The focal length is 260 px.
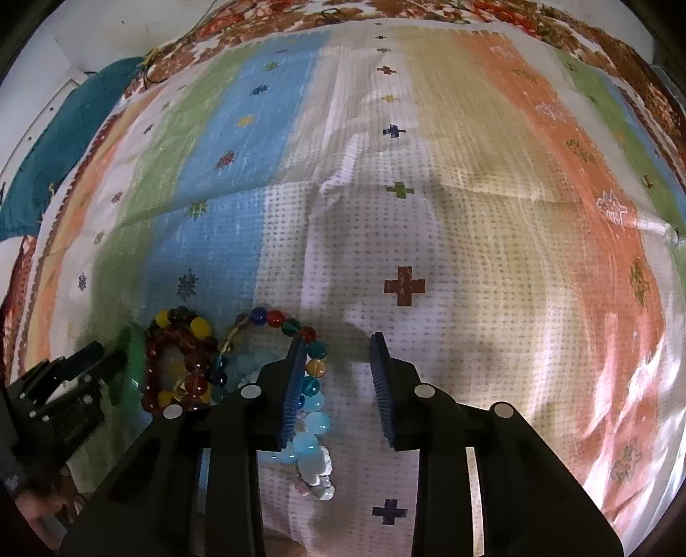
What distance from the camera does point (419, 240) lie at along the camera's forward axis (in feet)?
0.439

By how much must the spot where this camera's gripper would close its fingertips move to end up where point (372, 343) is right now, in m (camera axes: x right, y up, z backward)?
(0.012, 0.009, 0.017)

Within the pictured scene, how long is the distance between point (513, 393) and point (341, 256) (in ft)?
0.384

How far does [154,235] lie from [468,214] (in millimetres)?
238

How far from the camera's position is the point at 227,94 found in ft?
0.801

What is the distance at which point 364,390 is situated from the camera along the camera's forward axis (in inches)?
4.62

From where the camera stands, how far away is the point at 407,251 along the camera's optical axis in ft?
0.436

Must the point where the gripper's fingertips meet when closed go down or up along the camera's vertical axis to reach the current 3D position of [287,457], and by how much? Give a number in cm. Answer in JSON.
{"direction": "down", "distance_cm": 5.0}

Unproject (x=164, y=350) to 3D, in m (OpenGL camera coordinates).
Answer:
(-0.124, -0.049, -0.149)

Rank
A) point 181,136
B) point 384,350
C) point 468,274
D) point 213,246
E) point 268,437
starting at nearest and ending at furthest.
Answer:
point 268,437, point 384,350, point 468,274, point 213,246, point 181,136

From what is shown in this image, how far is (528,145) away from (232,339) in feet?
0.822

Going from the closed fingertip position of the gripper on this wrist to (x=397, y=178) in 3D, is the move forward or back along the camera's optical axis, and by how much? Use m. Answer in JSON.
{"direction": "forward", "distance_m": 0.021}

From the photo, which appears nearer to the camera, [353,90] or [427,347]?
[427,347]

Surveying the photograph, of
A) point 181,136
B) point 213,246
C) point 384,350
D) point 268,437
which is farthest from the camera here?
point 181,136

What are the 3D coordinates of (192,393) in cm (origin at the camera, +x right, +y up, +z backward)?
(-8.3, -6.3, -11.9)

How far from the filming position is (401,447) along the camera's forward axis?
0.064m

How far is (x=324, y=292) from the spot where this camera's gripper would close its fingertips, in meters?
0.032

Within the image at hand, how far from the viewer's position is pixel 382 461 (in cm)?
10.3

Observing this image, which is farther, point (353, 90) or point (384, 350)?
point (353, 90)

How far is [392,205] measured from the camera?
144 millimetres

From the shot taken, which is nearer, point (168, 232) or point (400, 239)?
point (400, 239)

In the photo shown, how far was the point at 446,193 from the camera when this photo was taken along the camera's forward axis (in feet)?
0.462

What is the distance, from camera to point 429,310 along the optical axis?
12.2 centimetres

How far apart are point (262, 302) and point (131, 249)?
0.533 feet

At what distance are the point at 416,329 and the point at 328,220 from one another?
0.077 m

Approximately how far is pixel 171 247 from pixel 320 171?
127 mm

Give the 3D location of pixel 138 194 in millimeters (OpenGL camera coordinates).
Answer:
(-223, 94, -213)
